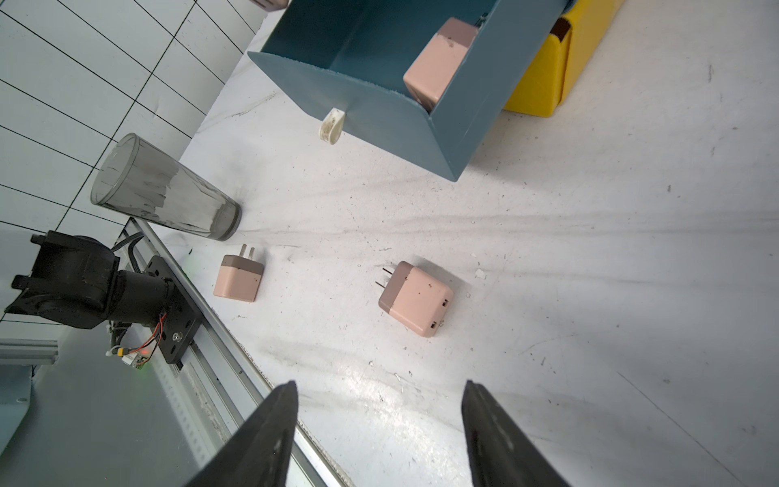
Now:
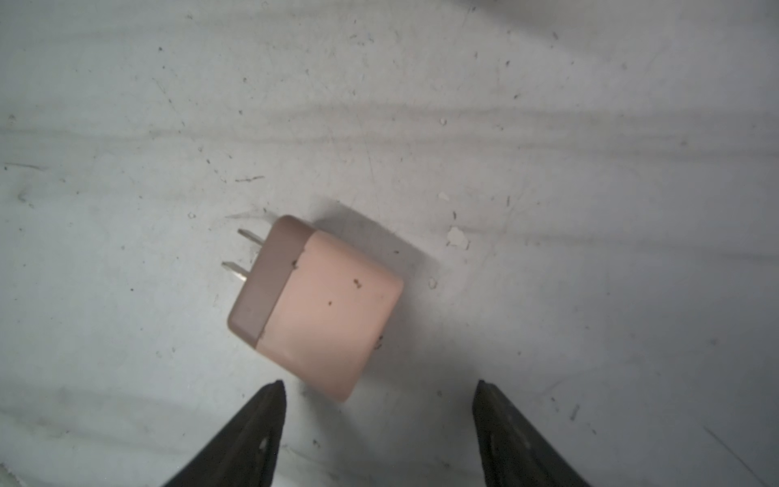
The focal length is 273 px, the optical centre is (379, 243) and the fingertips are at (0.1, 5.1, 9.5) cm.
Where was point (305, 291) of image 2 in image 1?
[410, 288]
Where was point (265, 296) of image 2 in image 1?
[393, 291]
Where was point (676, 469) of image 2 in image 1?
[602, 394]
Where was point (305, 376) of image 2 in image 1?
[408, 324]
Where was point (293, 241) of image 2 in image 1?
[405, 269]
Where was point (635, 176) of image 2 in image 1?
[568, 244]
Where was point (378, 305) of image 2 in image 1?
[438, 294]
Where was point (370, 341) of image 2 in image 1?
[436, 308]
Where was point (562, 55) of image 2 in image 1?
[529, 191]
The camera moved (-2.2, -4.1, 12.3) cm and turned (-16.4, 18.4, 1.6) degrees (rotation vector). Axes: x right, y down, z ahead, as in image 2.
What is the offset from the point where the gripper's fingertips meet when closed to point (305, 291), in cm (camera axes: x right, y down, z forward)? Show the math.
Match in image 1: (410, 288)
Lens distortion: small
Corrected for the turn = (410, 288) rotated by (16.4, -18.4, -1.6) degrees = (321, 209)
Parallax in y = 209 - 291 = -82 px
Pixels from centre = 209 - 243 = -34 px
Depth = (focal length * move down - pixels from centre * move ahead) / parallax = (273 * (-4.1) - (-34) * 12.3) / (-82) = (-1119.3 - (-418.2)) / (-82) = -701.1 / (-82) = 8.6 cm
Right of the camera = (x - centre x) * depth / focal length = (305 - 379) * 8.6 / 273 = -2.3 cm
Down from the camera = (y - centre y) * depth / focal length = (291 - 243) * 8.6 / 273 = 1.5 cm
From the fingertips = (right, down, depth) - fingertips = (-2.3, 1.5, 8.6) - (0.1, 5.1, 9.5) = (-2.4, -3.6, -0.9) cm
Would the fingertips close on that exact spot? no
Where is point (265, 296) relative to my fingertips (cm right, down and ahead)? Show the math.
Match in image 1: (393, 291)
Lens distortion: small, but non-square pixels can throw off triangulation
Depth ≈ 8.3 cm
Right of the camera = (x - centre x) * depth / focal length = (265 - 379) * 8.3 / 273 = -3.5 cm
Down from the camera = (y - centre y) * depth / focal length = (296 - 243) * 8.3 / 273 = 1.6 cm
From the fingertips = (right, down, depth) - fingertips = (-3.5, 1.6, 8.3) - (0.1, 5.1, 9.5) = (-3.6, -3.5, -1.2) cm
Would the fingertips close on that exact spot? no
